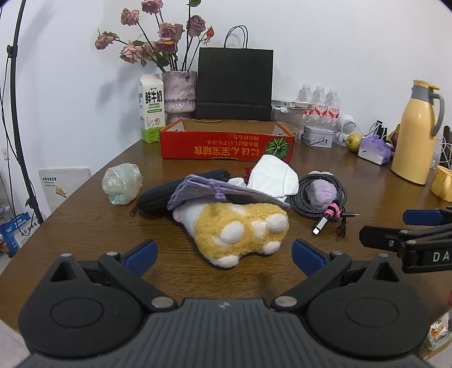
Operator: Of the pale green figurine and the yellow plush paw, which object has the smaller physical size?
Robot: the yellow plush paw
Operator: As the frame is displayed, does the white mask sit down or up from the milk carton at (x=151, y=112)?
Robot: down
Operator: Taking the open red cardboard box at (x=226, y=144) as reference, does the pale green figurine lie to the right or left of it in the picture?
Robot: left
Operator: which direction does the pale green figurine need to be dragged to reach the white mask, right or left?
Robot: right
Operator: So to get the black case at (x=158, y=195) to the milk carton at (x=151, y=112), are we moving it closer to the camera or farther from the camera?
Robot: farther
Operator: camera-relative depth of the open red cardboard box at (x=226, y=144) versus the white mask: closer or farther?
Robot: farther
Operator: Imagine someone sliding the black case at (x=158, y=195) over to the open red cardboard box at (x=226, y=144). Right or left, in the image?
Robot: right
Operator: I need the milk carton at (x=151, y=112) at the open red cardboard box at (x=226, y=144). Do I move it left or right in the picture?
Robot: right
